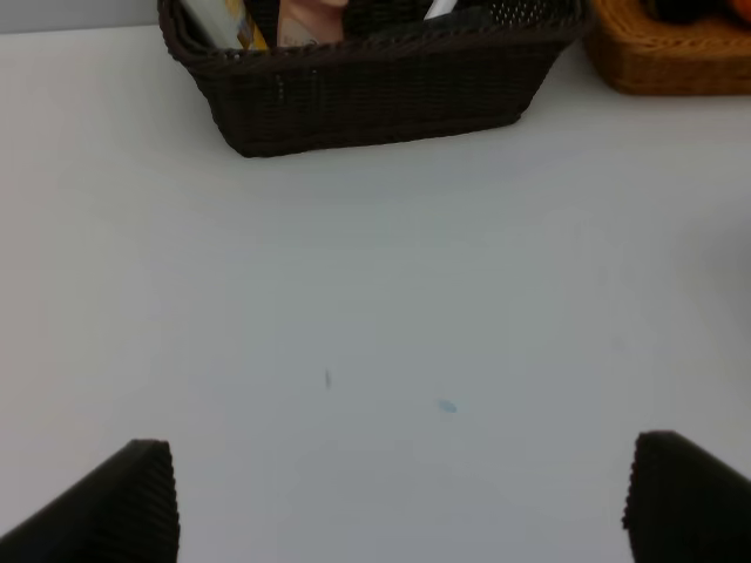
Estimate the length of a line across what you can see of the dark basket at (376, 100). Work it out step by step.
Actual size ~ 19.9 cm
Edges: (194, 78), (543, 78)
Apparent size = 543 - 194 = 349 px
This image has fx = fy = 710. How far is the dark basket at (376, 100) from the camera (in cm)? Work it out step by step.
Depth = focal length * actual size / apparent size = 710 * 19.9 / 349 = 40.5 cm
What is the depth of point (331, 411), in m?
0.324
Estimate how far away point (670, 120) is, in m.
0.481
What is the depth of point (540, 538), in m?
0.292
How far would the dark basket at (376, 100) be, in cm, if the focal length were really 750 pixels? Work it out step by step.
Depth = focal length * actual size / apparent size = 750 * 19.9 / 349 = 42.8 cm
